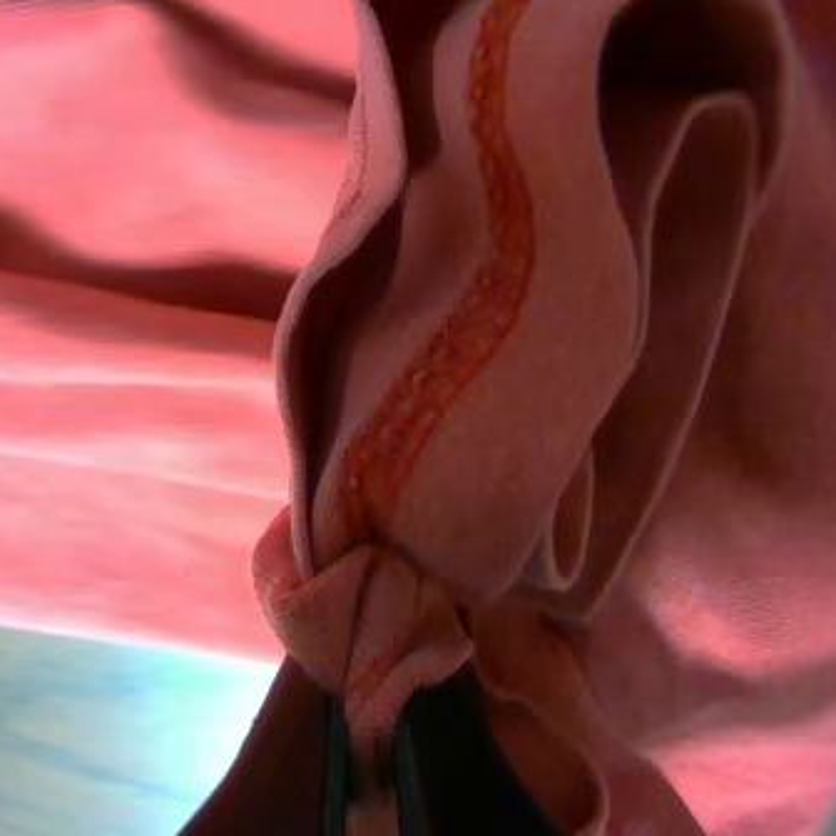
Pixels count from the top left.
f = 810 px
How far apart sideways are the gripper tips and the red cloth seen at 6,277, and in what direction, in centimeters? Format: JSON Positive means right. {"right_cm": -6.6}
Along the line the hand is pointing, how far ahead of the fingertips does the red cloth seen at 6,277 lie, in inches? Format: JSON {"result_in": 2.7}
